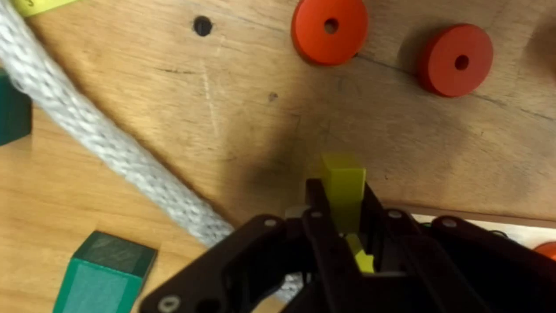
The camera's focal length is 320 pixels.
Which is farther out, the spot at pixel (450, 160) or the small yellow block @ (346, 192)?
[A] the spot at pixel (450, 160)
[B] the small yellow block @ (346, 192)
A
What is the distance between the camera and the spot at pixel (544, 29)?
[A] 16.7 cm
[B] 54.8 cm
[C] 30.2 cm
A
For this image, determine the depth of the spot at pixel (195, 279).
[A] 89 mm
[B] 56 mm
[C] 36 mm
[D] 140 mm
A
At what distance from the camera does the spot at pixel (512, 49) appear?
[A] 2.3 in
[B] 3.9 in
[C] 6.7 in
C
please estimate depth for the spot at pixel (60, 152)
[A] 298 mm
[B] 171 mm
B
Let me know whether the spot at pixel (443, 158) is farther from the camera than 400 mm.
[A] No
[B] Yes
A
